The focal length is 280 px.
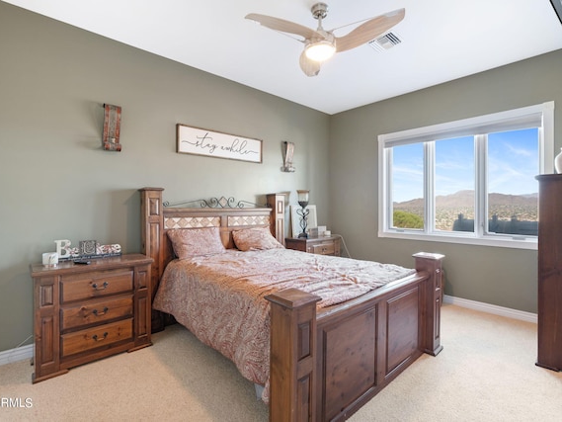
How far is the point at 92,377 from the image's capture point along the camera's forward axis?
2148mm

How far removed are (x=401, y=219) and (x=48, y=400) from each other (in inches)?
178

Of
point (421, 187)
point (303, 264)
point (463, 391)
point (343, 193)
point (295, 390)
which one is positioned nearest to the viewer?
point (295, 390)

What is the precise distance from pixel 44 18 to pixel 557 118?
5.22 m

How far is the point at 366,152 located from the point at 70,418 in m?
4.66

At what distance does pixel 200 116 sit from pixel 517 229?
4157 mm

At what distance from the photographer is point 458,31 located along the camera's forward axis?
2.73 metres

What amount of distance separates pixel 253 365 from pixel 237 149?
2907mm

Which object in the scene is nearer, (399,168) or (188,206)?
(188,206)

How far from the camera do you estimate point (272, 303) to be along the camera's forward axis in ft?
4.70

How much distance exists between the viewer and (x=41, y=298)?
2.09m

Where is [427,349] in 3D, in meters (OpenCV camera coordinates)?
(1.29, 1.22, 2.50)

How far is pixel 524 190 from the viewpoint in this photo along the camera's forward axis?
135 inches

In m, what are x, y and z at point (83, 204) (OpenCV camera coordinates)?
(-1.92, -0.07, 2.72)

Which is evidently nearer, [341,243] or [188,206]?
[188,206]

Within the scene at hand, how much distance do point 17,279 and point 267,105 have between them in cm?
354

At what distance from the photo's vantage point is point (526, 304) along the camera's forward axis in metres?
3.31

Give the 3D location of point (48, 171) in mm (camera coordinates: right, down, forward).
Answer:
(-2112, -360, 2542)

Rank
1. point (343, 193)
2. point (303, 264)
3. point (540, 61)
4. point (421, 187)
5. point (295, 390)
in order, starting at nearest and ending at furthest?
point (295, 390) → point (303, 264) → point (540, 61) → point (421, 187) → point (343, 193)

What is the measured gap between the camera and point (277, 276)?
2199 millimetres

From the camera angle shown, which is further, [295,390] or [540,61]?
[540,61]

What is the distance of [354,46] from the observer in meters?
2.29

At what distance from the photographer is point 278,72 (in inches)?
142
